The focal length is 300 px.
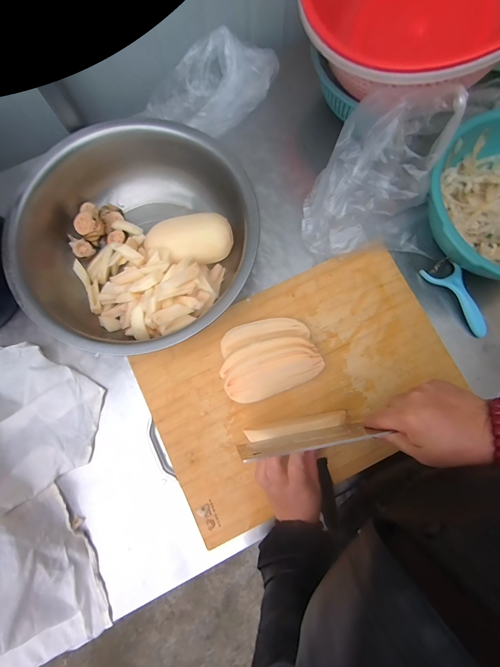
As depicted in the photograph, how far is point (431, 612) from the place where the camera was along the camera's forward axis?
6.17 inches

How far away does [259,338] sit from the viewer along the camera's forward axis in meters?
0.458

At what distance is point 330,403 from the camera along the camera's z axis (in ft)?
1.545

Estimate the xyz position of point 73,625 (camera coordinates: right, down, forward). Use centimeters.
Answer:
(-26.5, 44.0, 44.7)

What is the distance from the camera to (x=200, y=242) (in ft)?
1.563

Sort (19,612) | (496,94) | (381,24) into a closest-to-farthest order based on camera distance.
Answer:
(19,612), (496,94), (381,24)

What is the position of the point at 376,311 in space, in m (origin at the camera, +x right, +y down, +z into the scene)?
(0.210, -0.036, 0.493)

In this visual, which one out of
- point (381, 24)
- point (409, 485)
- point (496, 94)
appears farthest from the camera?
point (381, 24)

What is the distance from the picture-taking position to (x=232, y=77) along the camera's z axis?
562mm

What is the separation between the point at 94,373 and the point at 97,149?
0.363 meters

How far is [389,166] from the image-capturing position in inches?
17.03

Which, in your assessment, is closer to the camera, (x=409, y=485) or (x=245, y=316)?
(x=409, y=485)

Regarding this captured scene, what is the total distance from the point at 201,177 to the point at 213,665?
1.618 m

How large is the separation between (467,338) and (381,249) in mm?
214

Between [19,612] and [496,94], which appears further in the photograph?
[496,94]

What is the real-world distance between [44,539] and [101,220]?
0.508 m

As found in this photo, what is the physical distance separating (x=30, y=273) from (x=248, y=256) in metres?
0.323

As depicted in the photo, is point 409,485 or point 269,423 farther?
point 269,423

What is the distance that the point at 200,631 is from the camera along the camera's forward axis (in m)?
1.102

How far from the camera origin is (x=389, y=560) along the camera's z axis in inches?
7.09

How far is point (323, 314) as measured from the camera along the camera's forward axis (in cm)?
49.5

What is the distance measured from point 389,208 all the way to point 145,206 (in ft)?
1.407

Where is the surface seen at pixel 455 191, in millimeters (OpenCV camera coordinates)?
(363, -251, 524)
